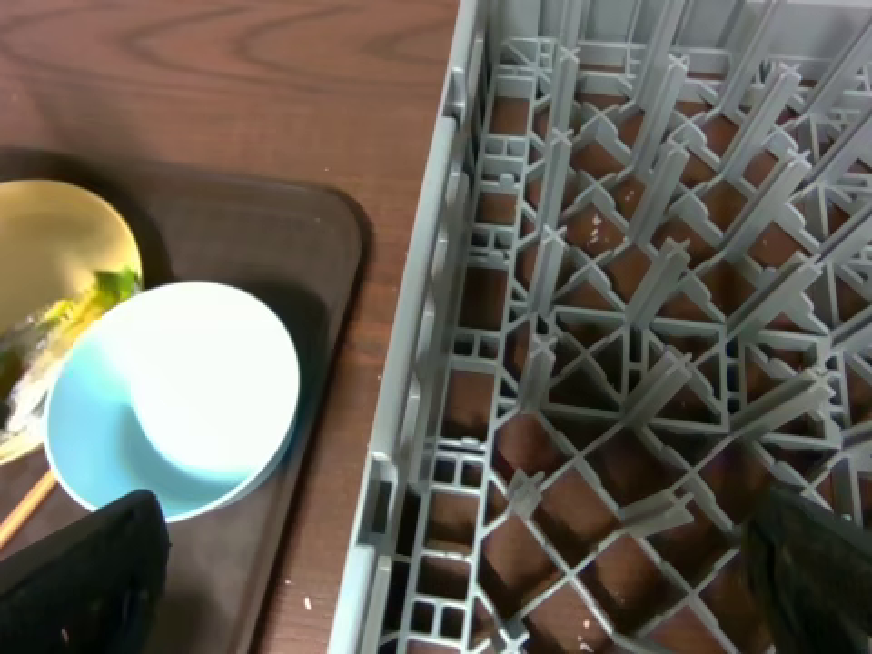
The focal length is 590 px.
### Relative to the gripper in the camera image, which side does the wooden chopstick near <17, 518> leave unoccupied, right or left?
Right

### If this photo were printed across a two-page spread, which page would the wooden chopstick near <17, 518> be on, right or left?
Left

